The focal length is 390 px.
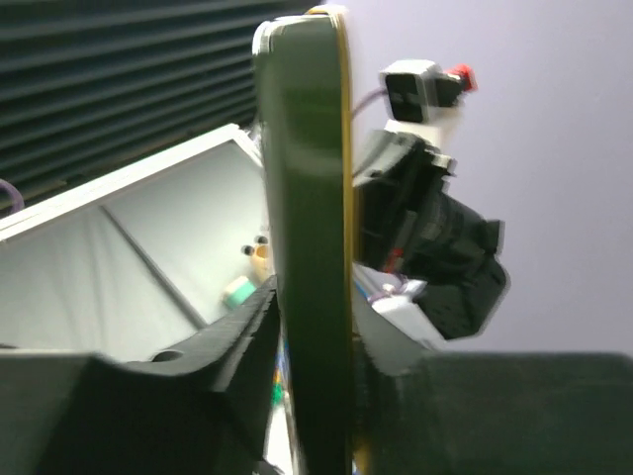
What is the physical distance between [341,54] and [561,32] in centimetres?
55.2

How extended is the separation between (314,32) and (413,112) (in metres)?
0.25

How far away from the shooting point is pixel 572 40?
479mm

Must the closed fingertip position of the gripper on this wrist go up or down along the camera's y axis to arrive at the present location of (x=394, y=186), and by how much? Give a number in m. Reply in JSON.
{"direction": "up", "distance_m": 0.053}

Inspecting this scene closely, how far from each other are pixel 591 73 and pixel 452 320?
0.38 m

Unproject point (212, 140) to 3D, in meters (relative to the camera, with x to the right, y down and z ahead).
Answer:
(-0.350, -0.299, 1.214)

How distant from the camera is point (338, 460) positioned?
0.311 feet

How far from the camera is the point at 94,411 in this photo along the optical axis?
1.41 inches

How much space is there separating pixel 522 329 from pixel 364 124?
1.589 feet

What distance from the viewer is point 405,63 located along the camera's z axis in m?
0.31

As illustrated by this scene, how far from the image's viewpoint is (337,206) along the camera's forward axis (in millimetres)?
78

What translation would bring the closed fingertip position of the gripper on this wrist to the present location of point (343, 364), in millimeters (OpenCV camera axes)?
(10, 10, -62)

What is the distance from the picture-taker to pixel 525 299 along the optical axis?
695mm

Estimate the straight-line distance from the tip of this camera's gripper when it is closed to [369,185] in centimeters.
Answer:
14.2

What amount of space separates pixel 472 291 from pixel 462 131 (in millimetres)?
353

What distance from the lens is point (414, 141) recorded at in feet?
0.90

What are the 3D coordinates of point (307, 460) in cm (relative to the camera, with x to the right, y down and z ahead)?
(-0.4, 5.6, 9.6)

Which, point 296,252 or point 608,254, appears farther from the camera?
point 608,254

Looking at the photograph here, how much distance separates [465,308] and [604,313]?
421 millimetres

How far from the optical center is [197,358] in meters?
0.07

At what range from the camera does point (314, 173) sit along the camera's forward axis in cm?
7.6

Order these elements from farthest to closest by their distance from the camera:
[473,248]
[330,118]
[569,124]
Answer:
[569,124], [473,248], [330,118]

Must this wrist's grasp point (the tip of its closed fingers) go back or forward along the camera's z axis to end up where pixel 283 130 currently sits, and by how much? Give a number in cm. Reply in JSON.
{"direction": "back", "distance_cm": 7.5}

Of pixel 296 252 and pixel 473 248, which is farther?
pixel 473 248

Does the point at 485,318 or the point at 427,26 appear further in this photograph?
the point at 427,26

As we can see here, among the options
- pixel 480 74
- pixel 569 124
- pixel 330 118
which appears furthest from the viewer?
pixel 480 74

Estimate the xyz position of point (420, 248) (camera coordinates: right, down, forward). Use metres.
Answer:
(0.081, 0.011, 0.324)
